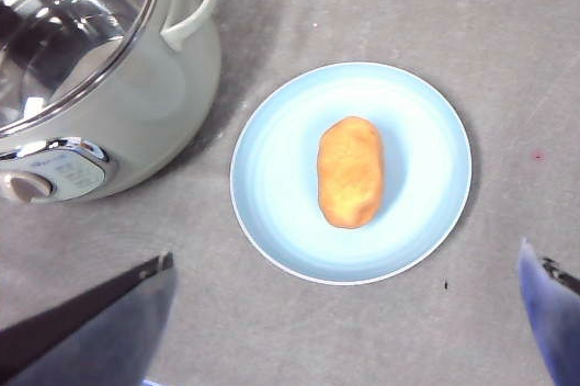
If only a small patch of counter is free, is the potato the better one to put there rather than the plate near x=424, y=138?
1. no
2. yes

2

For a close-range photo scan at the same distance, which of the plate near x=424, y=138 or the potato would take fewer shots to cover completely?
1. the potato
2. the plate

1

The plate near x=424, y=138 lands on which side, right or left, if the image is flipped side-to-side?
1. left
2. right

1

